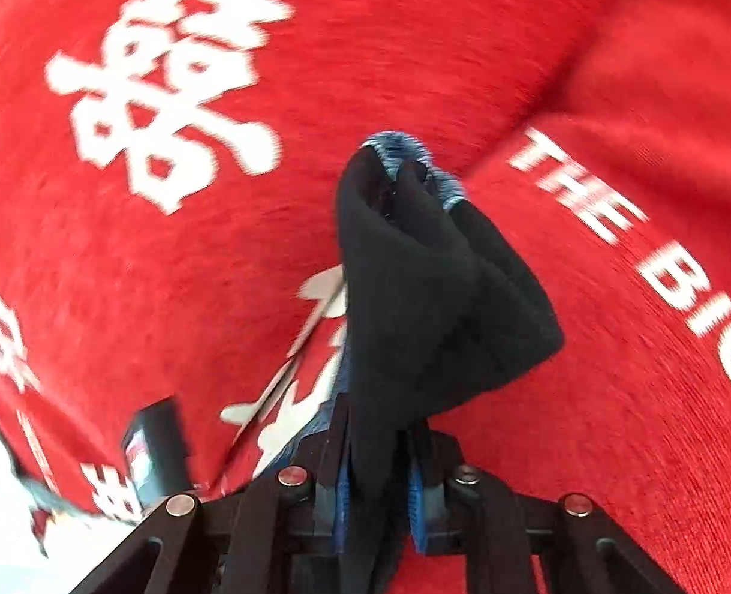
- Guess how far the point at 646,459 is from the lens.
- 4.4 in
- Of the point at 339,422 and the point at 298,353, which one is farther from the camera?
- The point at 298,353
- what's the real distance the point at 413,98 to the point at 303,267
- 5.9 in
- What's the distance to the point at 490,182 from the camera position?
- 9.4 in
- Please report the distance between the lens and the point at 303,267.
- 11.1 in
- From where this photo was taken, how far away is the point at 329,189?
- 9.5 in
